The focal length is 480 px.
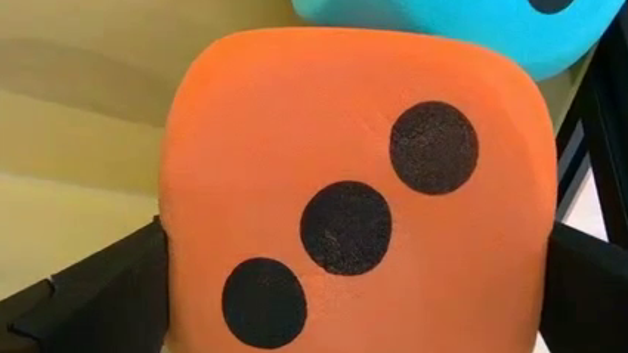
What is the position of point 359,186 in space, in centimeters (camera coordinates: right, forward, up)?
(0.9, 9.2, -0.2)

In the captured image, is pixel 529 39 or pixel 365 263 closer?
pixel 365 263

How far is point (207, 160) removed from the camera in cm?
9.2

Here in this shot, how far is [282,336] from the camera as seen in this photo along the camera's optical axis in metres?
0.095

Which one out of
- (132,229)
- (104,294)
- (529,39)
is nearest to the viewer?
(104,294)

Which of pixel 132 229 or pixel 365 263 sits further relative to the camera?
pixel 132 229

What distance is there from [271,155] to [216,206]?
1.4cm

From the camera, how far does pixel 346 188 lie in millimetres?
92

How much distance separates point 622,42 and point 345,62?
0.334 ft

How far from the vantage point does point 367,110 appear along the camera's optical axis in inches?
3.56

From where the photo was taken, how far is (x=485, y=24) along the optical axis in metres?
0.118

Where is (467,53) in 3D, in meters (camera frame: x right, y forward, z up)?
(0.029, 0.090, 0.023)

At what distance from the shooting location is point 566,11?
0.122 meters

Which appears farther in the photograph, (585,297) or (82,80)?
(82,80)

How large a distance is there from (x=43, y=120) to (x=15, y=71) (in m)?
0.019

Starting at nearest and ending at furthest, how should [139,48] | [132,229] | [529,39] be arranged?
[529,39], [139,48], [132,229]

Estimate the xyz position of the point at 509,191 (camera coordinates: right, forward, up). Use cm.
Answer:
(3.7, 9.1, -0.3)

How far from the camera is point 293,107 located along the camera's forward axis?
0.297 feet

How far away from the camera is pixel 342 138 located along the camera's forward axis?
0.091 meters

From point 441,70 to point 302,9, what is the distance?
0.217 feet

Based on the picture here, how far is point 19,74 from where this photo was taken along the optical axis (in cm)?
17.1

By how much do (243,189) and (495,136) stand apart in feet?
0.159
